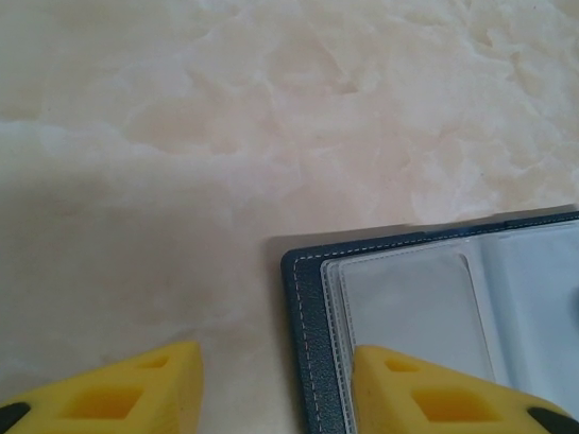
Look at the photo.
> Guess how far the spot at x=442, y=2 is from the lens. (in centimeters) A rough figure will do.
Approximately 19 cm.
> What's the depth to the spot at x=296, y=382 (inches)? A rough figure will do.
That's 5 in.
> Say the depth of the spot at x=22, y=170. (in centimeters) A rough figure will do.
The depth is 11 cm.
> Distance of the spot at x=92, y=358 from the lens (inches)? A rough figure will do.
It's about 4 in away.
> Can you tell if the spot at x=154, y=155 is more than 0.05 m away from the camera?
Yes
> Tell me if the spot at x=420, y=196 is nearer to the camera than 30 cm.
Yes
